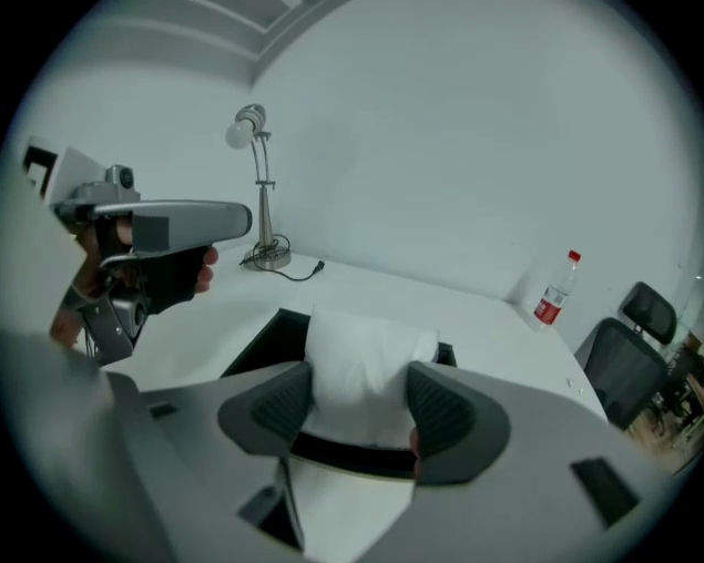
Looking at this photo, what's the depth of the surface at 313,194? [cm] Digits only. 51.3
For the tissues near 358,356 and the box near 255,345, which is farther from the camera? box
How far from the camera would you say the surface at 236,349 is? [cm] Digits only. 23.9
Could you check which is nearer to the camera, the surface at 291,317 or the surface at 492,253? surface at 291,317
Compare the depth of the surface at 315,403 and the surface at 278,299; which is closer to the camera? surface at 315,403
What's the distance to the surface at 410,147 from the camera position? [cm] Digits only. 35.6
